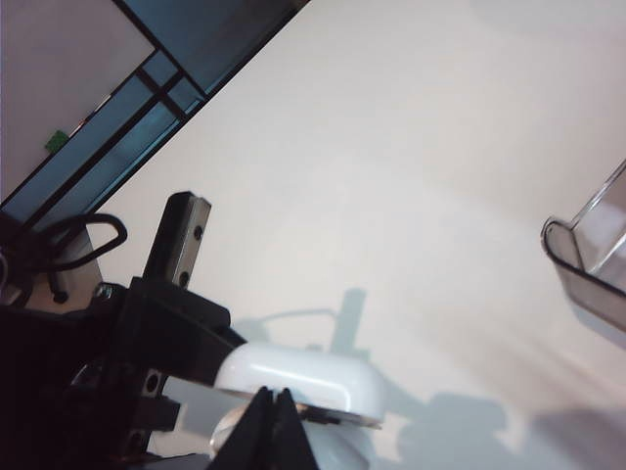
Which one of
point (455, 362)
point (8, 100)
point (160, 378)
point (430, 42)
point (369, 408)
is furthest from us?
point (8, 100)

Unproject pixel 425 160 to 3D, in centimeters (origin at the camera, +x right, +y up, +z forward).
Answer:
(9.3, 6.4, 38.7)

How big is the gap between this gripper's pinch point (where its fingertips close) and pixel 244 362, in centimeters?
3.0

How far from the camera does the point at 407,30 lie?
52.7 centimetres

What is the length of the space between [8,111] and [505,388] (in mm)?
2588

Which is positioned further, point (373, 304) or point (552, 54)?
point (552, 54)

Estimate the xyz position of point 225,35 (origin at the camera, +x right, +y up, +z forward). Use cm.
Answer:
(-58.0, 123.2, 278.4)

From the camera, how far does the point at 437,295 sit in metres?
0.305

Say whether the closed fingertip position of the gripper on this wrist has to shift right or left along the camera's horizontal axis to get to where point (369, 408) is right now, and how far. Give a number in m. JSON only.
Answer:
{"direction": "right", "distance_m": 0.022}

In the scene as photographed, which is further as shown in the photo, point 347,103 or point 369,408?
point 347,103

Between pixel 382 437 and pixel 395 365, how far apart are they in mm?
44

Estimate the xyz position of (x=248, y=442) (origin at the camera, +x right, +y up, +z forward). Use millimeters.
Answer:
(-12, -37, 80)

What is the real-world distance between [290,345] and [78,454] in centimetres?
20.9

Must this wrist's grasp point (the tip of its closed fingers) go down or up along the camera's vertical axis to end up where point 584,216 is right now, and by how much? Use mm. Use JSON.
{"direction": "up", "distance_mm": 44}

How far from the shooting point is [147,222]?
23.39 inches

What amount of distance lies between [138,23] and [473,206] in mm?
2494

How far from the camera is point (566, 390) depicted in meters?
0.233

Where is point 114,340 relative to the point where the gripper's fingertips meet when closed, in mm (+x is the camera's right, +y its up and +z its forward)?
(-58, 2, 51)

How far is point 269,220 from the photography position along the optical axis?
1.495 ft

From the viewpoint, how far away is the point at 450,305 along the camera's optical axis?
0.296 m

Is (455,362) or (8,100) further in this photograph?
(8,100)

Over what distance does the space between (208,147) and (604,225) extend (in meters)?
0.530

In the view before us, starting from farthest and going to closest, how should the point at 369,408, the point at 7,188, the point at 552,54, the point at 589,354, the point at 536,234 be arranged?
the point at 7,188, the point at 552,54, the point at 536,234, the point at 589,354, the point at 369,408

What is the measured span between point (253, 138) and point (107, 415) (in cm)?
46.1

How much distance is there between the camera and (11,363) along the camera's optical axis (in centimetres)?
14.7

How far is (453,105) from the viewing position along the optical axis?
40.9cm

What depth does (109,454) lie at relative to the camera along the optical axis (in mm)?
153
